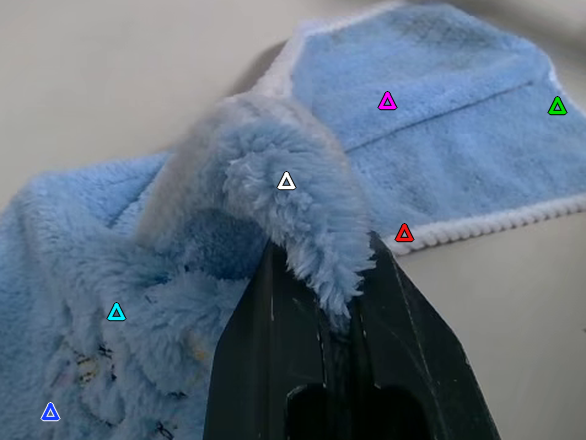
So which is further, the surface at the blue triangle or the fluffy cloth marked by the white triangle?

The surface at the blue triangle.

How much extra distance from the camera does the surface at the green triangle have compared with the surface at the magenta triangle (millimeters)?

~38 mm.

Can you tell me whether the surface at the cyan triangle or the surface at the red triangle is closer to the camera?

The surface at the cyan triangle.

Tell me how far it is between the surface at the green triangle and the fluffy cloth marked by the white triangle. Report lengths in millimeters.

~277 mm.

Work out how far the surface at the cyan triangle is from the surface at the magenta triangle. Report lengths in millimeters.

~191 mm.

